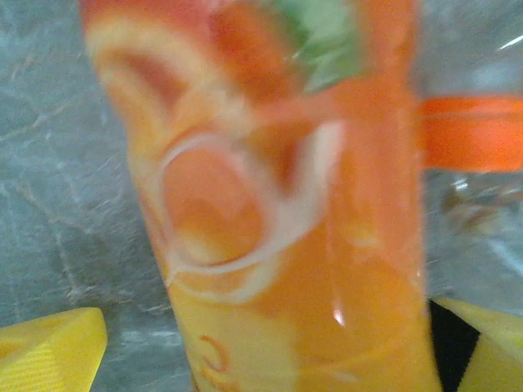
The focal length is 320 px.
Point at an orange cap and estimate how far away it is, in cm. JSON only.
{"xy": [472, 132], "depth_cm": 7.7}
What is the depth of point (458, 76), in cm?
11.4
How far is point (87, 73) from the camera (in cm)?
9.3
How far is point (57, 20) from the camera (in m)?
0.090
